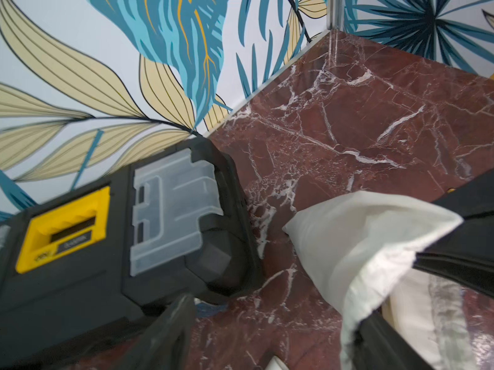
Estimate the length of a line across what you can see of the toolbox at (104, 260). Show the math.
Real span: about 19.6 cm
Edge pixels: (77, 189), (134, 336)
Apparent span = sqrt((134 - 77)^2 + (336 - 189)^2) = 158 px
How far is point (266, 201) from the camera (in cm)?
41.9
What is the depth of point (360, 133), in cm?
44.2
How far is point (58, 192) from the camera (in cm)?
41.8
